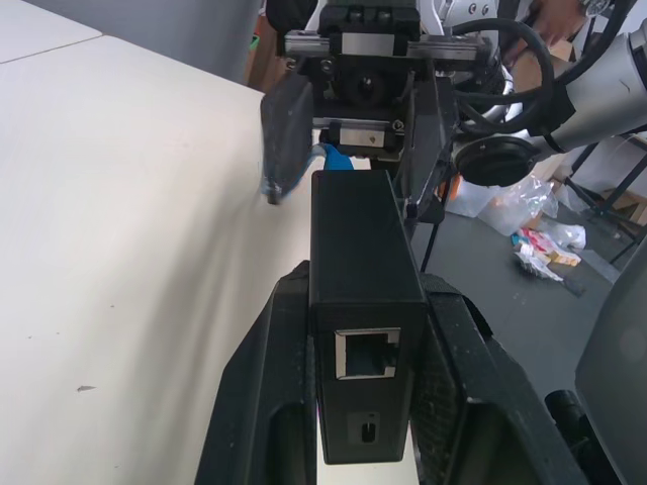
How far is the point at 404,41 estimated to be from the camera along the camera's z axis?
0.509 ft

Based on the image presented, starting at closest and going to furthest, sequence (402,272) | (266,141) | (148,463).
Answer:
(402,272)
(266,141)
(148,463)

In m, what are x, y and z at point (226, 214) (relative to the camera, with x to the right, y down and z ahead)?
(-0.075, -0.023, 0.310)

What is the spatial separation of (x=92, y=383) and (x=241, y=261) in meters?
0.12

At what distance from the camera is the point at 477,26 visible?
18.6 cm

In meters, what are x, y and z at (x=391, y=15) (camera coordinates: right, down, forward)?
(0.026, -0.088, 0.152)

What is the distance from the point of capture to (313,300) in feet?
0.22

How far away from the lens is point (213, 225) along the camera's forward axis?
29.3cm

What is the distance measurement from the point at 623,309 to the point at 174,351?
29.8 centimetres

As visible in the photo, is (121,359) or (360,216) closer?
(360,216)

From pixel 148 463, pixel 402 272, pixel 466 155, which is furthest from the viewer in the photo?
pixel 466 155

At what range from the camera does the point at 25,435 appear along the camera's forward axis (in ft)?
0.50

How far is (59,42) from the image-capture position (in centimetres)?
45.3

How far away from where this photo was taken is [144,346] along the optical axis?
199 mm

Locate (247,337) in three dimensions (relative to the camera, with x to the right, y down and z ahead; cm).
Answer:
(-1.3, 1.6, 6.9)

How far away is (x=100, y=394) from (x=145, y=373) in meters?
0.02

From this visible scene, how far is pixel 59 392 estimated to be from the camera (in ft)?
0.55

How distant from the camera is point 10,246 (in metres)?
0.22

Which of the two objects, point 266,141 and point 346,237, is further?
point 266,141

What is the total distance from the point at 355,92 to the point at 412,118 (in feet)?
0.14

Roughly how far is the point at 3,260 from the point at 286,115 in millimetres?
182
